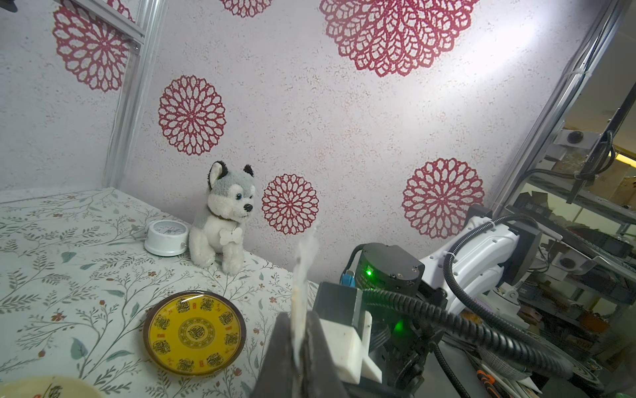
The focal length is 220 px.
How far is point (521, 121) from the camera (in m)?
0.56
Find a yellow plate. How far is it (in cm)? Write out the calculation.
Pixel: (195, 325)
Edges: (194, 291), (194, 375)
Span in pixels = 375 - 291 = 84 px
Real span ~ 13.8 cm
Depth = focal length * real span / span in pixels = 220 * 13.8 / 84 = 36.1 cm
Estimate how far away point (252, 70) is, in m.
0.64
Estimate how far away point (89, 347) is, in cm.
28.1
